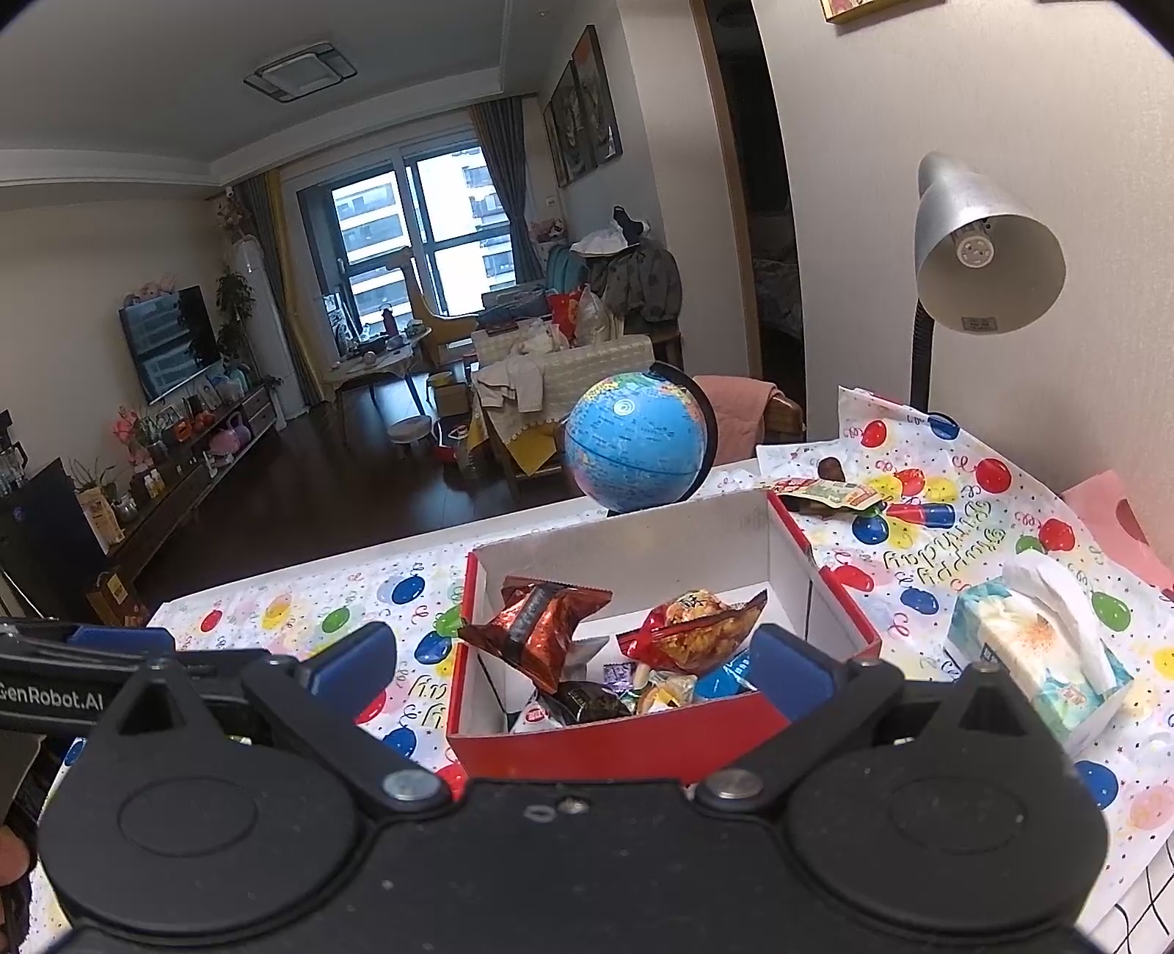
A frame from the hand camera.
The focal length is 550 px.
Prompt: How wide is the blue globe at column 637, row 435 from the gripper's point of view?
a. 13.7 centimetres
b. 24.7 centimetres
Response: a

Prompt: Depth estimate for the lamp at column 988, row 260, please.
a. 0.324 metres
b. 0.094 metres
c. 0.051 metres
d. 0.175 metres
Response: a

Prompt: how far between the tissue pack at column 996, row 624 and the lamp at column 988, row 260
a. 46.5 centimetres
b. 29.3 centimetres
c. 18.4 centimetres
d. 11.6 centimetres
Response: b

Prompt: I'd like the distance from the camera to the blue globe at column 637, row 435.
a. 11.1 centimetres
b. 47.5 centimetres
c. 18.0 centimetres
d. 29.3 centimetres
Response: b

